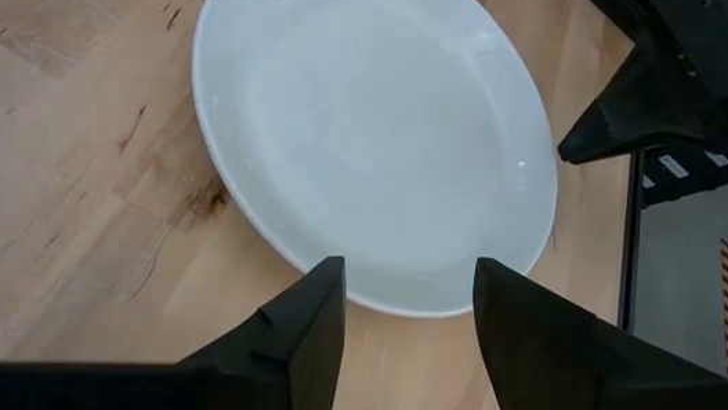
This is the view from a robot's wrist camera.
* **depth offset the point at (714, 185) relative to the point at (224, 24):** 32 centimetres.
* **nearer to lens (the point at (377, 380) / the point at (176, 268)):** The point at (176, 268).
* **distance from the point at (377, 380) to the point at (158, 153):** 15 centimetres.
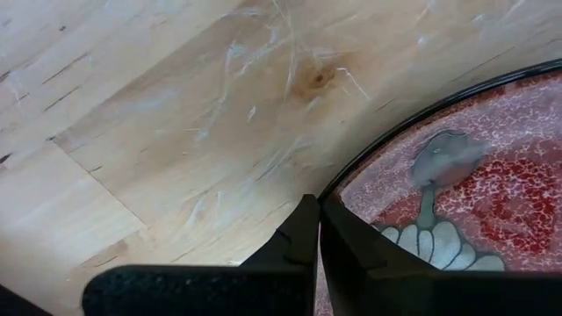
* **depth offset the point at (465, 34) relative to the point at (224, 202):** -2 centimetres.
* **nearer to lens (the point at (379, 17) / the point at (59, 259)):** The point at (379, 17).
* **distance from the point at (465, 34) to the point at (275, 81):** 6 centimetres.
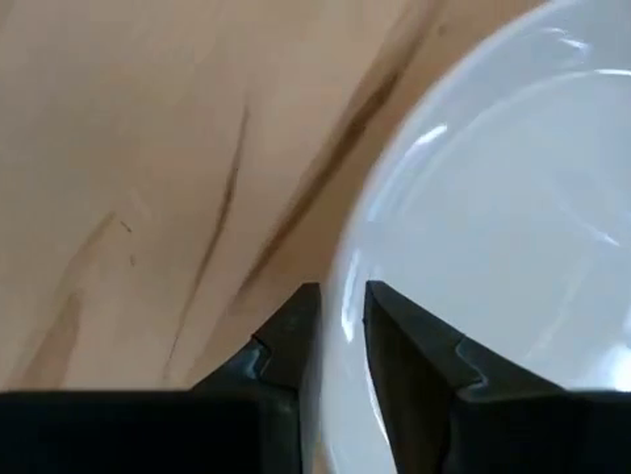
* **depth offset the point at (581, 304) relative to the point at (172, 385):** 4 centimetres.
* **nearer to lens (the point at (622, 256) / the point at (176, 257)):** The point at (176, 257).
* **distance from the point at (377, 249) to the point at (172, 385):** 8 centimetres.
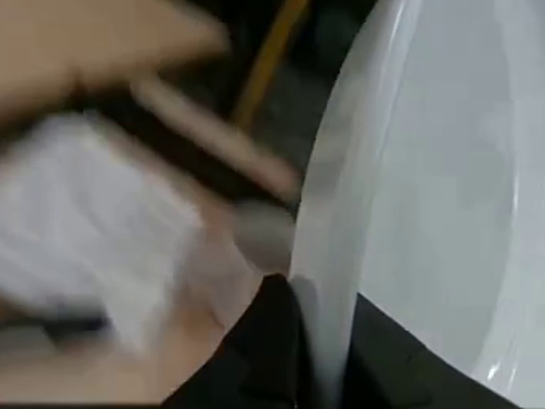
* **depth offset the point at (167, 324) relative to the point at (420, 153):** 34 centimetres.
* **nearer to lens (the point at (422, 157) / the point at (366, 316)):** The point at (366, 316).
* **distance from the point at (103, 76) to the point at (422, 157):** 78 centimetres.
